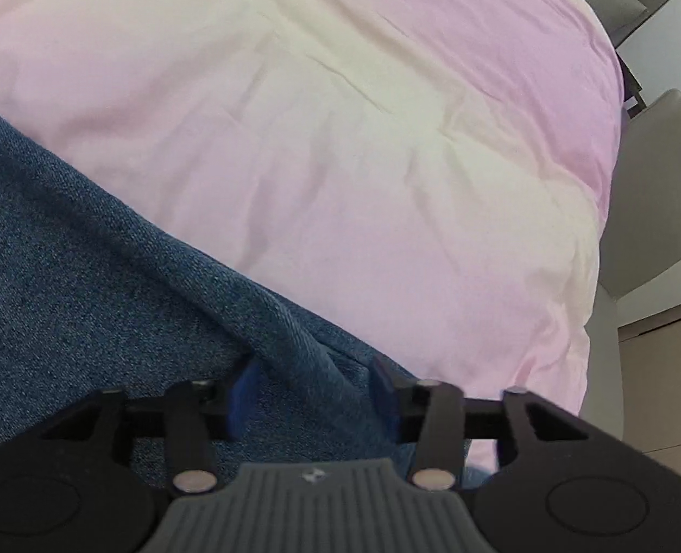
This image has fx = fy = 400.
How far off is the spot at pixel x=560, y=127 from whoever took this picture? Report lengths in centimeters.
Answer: Roughly 39.4 cm.
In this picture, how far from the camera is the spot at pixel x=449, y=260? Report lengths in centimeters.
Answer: 24.4 cm.
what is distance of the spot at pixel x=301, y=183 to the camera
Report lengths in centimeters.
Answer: About 21.0 cm.
